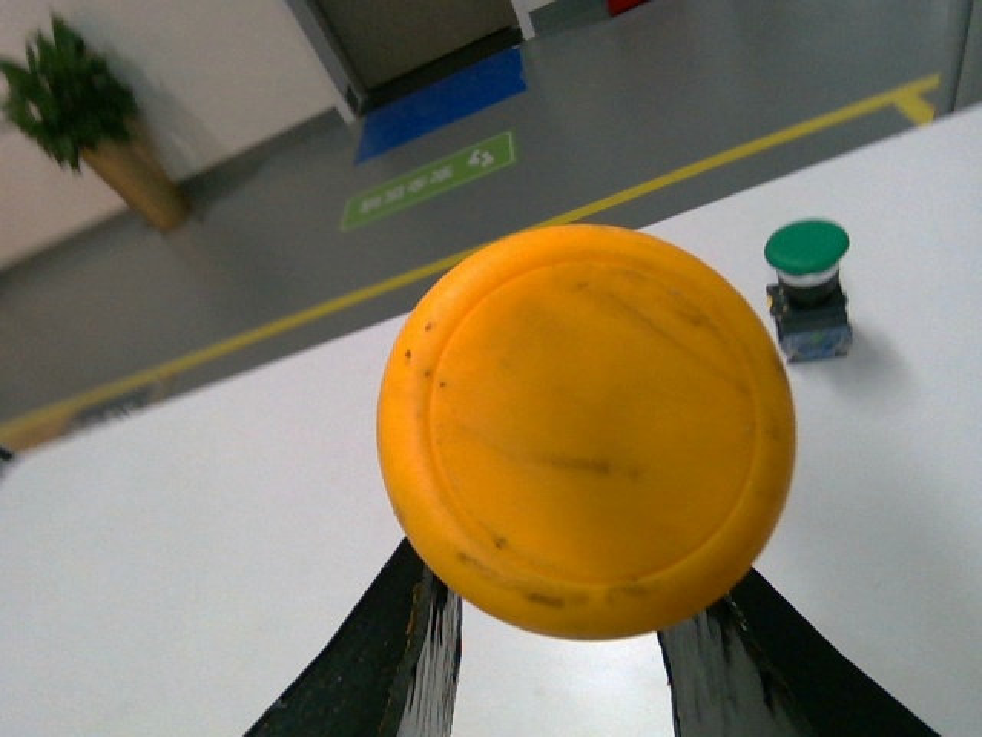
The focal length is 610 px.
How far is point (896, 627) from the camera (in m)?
0.25
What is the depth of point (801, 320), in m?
0.32
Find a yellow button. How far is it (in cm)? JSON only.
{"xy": [588, 415], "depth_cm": 6.2}
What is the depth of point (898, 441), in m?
0.29
